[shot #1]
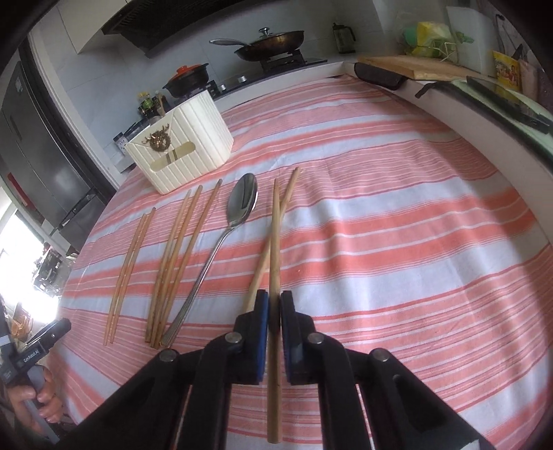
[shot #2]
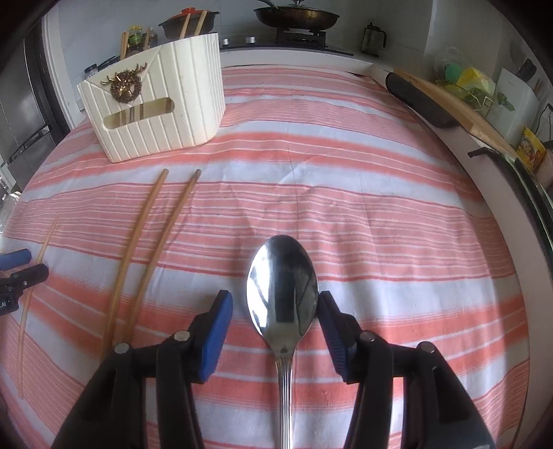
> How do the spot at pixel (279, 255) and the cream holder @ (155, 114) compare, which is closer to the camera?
spot at pixel (279, 255)
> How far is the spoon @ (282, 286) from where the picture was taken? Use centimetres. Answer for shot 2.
11.6
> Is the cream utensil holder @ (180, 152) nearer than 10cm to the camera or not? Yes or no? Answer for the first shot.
no
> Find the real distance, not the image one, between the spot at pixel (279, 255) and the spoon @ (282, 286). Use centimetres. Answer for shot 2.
1.8
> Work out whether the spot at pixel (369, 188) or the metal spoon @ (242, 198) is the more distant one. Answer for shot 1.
metal spoon @ (242, 198)
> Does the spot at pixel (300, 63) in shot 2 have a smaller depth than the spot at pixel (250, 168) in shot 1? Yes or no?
no
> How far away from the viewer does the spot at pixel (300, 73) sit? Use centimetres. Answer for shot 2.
39.8
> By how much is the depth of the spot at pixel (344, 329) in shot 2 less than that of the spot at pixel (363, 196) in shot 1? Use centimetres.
10.2
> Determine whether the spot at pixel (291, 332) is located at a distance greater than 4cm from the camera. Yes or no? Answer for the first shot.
yes
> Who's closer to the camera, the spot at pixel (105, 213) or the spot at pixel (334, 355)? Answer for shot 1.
spot at pixel (334, 355)
